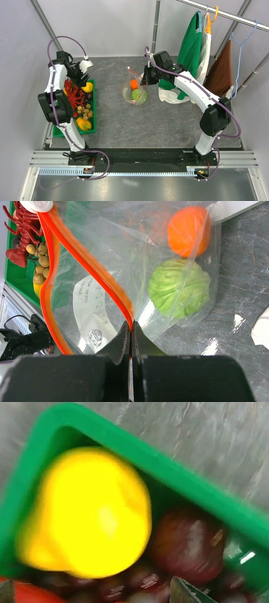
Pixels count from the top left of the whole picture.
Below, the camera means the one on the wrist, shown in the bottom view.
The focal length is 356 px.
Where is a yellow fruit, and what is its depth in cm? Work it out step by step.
Pixel: (90, 510)
Opposite edges: (37, 495), (147, 541)
Apparent span = √((147 − 37)² + (541 − 495)²) = 119 px
Physical span ≈ 6.7 cm
Distance from the camera = focal length × physical span / apparent span = 356 × 6.7 / 119 = 20.0 cm
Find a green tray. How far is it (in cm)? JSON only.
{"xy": [72, 416], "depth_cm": 17.8}
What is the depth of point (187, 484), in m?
0.184
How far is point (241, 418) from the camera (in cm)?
22.6
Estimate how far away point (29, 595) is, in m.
0.204
